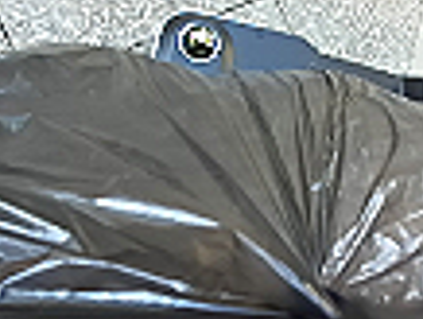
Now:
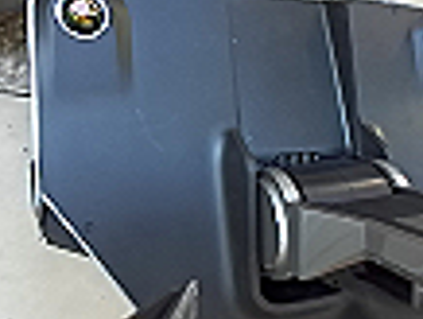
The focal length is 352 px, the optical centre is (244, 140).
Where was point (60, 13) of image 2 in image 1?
[181, 39]
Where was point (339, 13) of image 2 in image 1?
[413, 88]
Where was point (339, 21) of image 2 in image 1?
[412, 94]
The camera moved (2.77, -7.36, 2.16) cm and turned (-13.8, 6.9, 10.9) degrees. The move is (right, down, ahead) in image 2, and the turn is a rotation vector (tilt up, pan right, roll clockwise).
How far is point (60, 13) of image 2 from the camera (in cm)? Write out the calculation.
In image 1: (181, 39)
Lens distortion: small
Without the rotation = (181, 39) rotated by (13.8, -6.9, -10.9) degrees = (97, -46)
Shift in y = -46 − 13 = -59 px
Pixels from centre = -46 − 140 = -186 px
Depth = (focal length × move down − pixels from centre × move ahead) ÷ shift = (352 × (-7.36) − (-186) × 2.16) ÷ (-59) = (-2590.72 − (-401.76)) ÷ (-59) = -2188.96 ÷ (-59) = 37.1 cm
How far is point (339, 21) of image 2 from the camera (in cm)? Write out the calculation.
In image 1: (412, 94)
Lens distortion: small
Without the rotation = (412, 94) rotated by (13.8, -6.9, -10.9) degrees = (353, -21)
Shift in y = -21 − 21 = -42 px
Pixels from centre = -21 − 140 = -161 px
Depth = (focal length × move down − pixels from centre × move ahead) ÷ shift = (352 × (-7.36) − (-161) × 2.16) ÷ (-42) = (-2590.72 − (-347.76)) ÷ (-42) = -2242.96 ÷ (-42) = 53.4 cm
